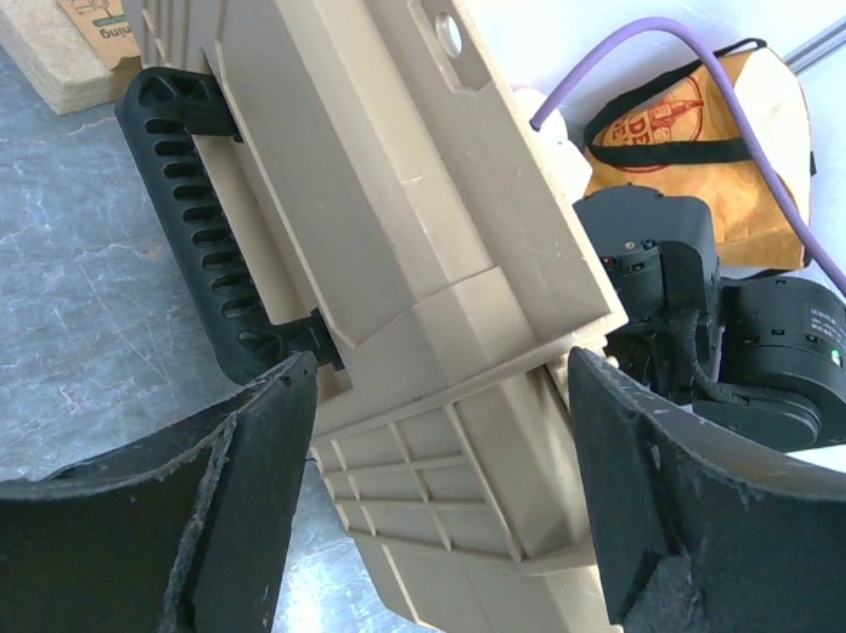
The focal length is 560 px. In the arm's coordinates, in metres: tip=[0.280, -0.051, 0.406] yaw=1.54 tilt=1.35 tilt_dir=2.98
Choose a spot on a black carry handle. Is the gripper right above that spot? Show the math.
Black carry handle: at (197, 232)
Going straight down, the gripper lands at: (202, 495)
Gap right in the image ≈ -0.061 m
Gap up in the image ≈ 0.067 m
Image right, in the arm's axes = (cos(yaw), sin(yaw)) = (cos(1.54), sin(1.54)) = (0.031, 1.000)
Image up, in the arm's axes = (-sin(yaw), cos(yaw)) = (-1.000, 0.031)
Move = gap right * image right + gap up * image up = -0.061 * (0.031, 1.000) + 0.067 * (-1.000, 0.031) = (-0.069, -0.059) m
Target = tip + move = (0.280, -0.051) + (-0.069, -0.059) = (0.211, -0.110) m
Length of the move = sqrt((-0.069)^2 + (-0.059)^2) = 0.091 m
Lined up (within 0.02 m)? 0.091 >= 0.02, so no
